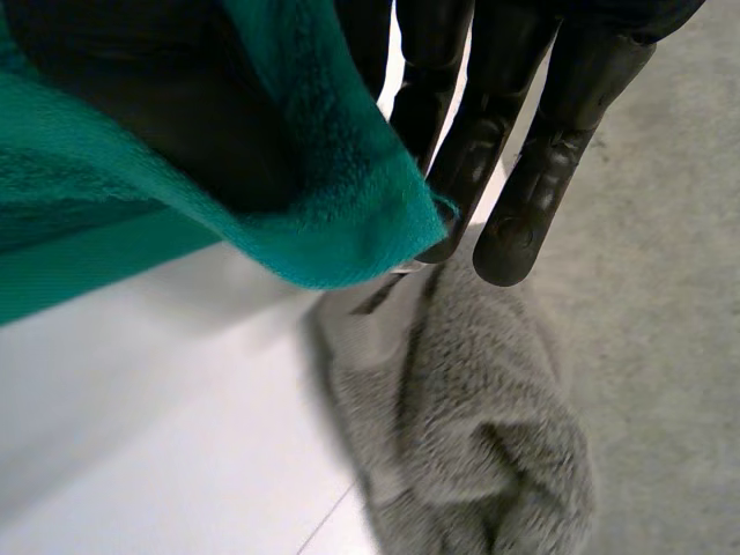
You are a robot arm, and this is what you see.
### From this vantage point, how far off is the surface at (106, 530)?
It's 12.5 centimeters away.

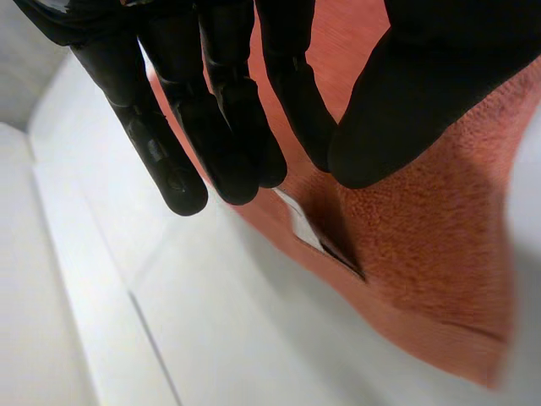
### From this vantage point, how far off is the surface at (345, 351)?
It's 18.0 centimeters away.

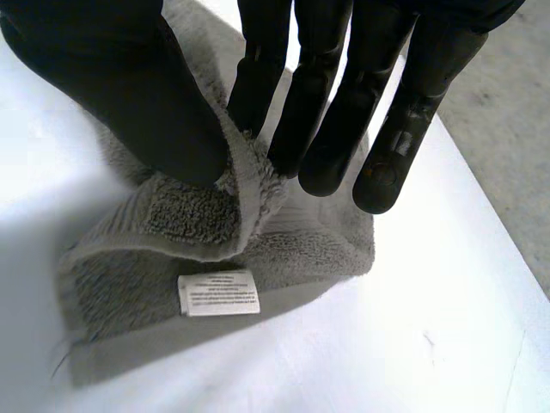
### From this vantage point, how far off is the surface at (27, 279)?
It's 15.3 centimeters away.

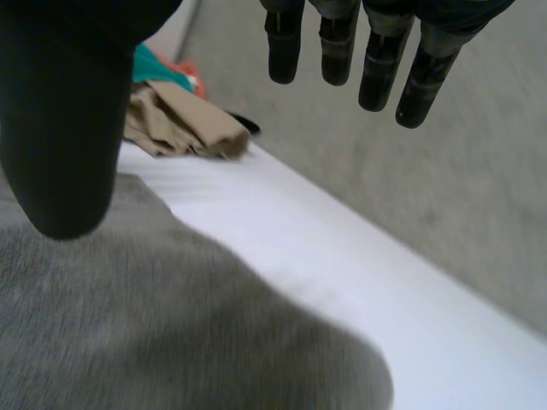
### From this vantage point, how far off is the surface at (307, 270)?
It's 37.6 centimeters away.

